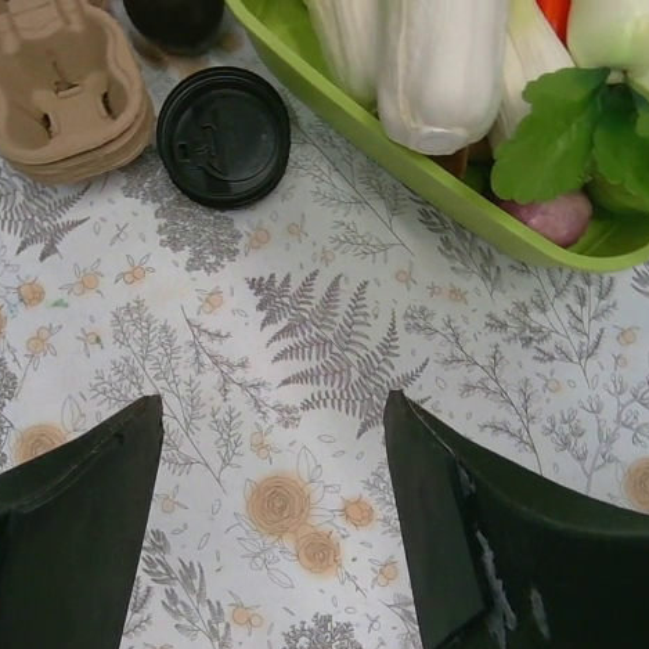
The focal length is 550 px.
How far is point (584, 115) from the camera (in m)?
0.289
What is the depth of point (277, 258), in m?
0.407
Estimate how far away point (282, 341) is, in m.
0.398
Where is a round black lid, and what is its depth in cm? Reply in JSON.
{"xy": [224, 123], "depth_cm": 38.3}
